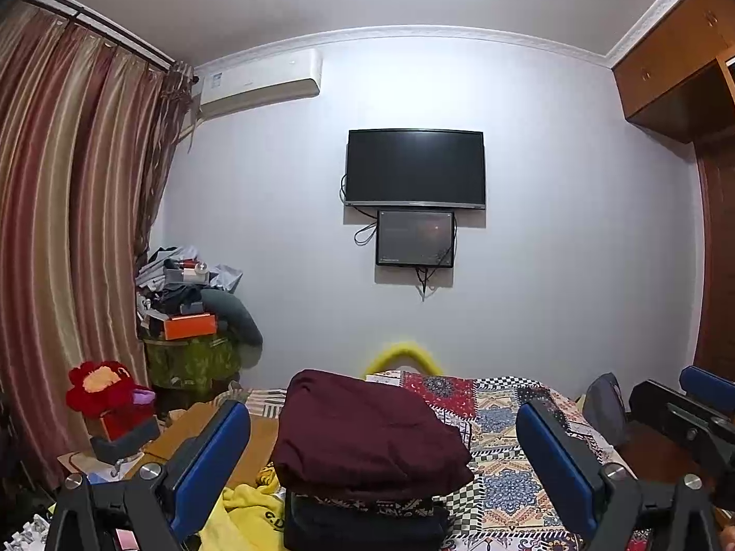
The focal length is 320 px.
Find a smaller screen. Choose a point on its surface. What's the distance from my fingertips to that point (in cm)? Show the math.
Where the fingertips would meet: at (382, 396), depth ≈ 13.1 cm
Smaller screen: at (414, 238), depth ≈ 156.6 cm
Forward = object depth − fingertip depth = 156.6 − 13.1 = 143.5 cm
Right of the fingertips ≈ 15.9 cm
Down from the fingertips ≈ -40.4 cm
Distance = √(forward² + right² + down²) = √(143.5² + 15.9² + (-40.4)²) = 149.9 cm
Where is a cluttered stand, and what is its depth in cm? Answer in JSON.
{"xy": [194, 335], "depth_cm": 136.3}
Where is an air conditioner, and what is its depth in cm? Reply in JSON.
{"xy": [259, 82], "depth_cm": 144.8}
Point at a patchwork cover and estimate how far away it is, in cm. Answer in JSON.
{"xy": [513, 498], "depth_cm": 50.7}
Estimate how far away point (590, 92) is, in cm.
136.9
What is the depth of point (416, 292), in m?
1.679
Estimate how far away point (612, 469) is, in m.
0.068
